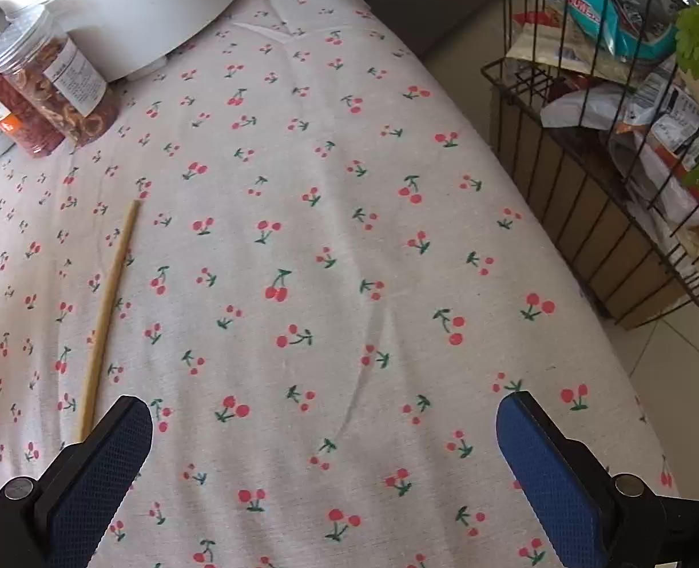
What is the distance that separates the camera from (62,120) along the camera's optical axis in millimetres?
265

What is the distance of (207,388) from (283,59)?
242mm

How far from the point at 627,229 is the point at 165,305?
0.368m

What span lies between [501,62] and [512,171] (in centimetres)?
13.4

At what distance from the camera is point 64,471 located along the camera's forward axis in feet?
0.229

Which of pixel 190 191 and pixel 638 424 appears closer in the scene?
pixel 638 424

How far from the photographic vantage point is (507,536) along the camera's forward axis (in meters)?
0.146

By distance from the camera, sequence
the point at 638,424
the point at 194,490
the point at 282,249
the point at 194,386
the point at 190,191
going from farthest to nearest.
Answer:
the point at 190,191 → the point at 282,249 → the point at 194,386 → the point at 194,490 → the point at 638,424

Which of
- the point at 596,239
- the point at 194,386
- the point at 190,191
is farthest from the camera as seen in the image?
the point at 596,239

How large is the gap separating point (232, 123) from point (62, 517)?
26.2cm

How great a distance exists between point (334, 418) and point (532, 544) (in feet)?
0.354

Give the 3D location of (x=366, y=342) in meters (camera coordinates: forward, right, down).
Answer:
(0.195, 0.008, 0.027)

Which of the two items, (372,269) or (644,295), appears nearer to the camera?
(372,269)

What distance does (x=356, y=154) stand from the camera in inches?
9.42

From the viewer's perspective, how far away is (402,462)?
17.0cm

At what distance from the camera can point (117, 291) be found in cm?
23.2

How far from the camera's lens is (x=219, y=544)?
0.166 meters

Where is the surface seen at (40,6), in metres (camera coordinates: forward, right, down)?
(0.194, -0.226, -0.205)

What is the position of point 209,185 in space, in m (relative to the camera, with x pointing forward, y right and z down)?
(0.250, -0.088, -0.062)

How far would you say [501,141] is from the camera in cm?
43.3

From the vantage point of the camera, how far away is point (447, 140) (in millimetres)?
232

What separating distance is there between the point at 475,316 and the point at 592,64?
222 mm

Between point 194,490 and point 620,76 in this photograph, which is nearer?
point 194,490
